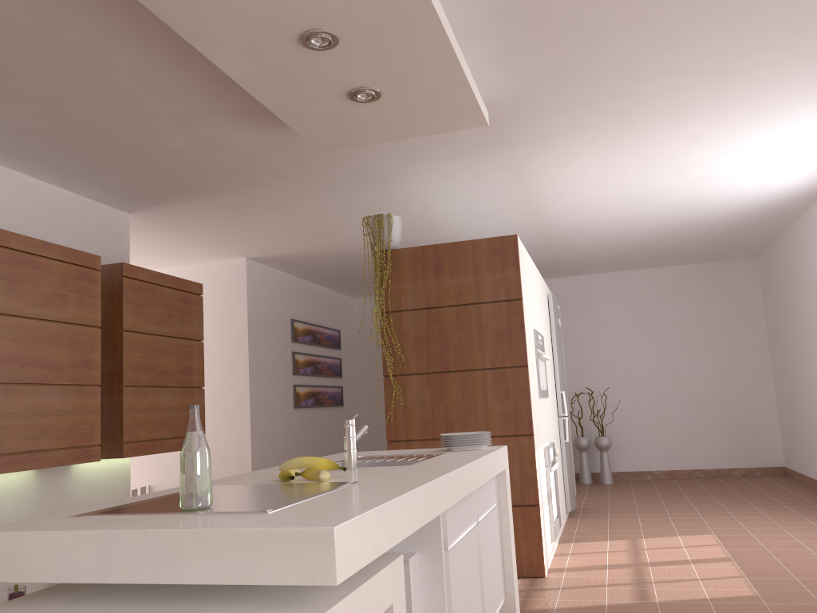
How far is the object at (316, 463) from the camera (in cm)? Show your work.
Edge pixels: (278, 467), (346, 468)
Physical size ≈ 20.6 cm
Size in pixels = √((346 - 278)² + (468 - 467)²) = 68 px
Focal length ≈ 710 px
Depth = focal length × physical size / size in pixels = 710 × 20.6 / 68 = 215.1 cm
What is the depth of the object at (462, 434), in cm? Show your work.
Edge pixels: (440, 436), (491, 434)
Physical size ≈ 22.8 cm
Size in pixels = √((491 - 440)² + (436 - 434)²) = 51 px
Depth = focal length × physical size / size in pixels = 710 × 22.8 / 51 = 317.4 cm
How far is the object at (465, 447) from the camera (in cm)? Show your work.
Edge pixels: (442, 446), (488, 446)
Physical size ≈ 20.9 cm
Size in pixels = 488 - 442 = 46 px
Depth = focal length × physical size / size in pixels = 710 × 20.9 / 46 = 322.6 cm
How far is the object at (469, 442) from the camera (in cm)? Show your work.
Edge pixels: (441, 444), (491, 441)
Physical size ≈ 22.7 cm
Size in pixels = √((491 - 441)² + (444 - 441)²) = 50 px
Depth = focal length × physical size / size in pixels = 710 × 22.7 / 50 = 322.3 cm
